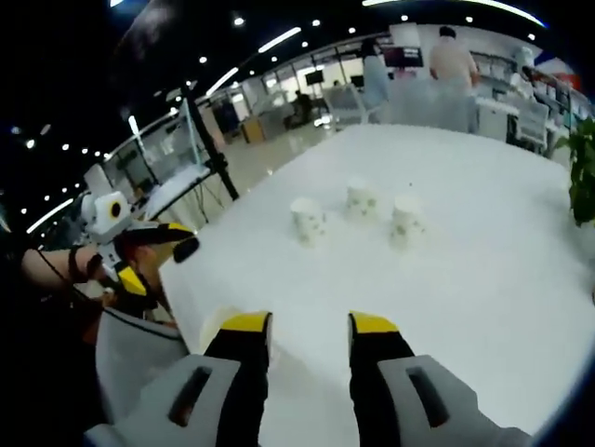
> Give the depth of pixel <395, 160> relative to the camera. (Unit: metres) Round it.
approximately 0.57 m
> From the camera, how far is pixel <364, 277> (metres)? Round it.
approximately 0.29 m
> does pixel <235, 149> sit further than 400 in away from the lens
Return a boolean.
false
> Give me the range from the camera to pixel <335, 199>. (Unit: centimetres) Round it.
approximately 48 cm
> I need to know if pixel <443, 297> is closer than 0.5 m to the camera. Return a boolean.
true
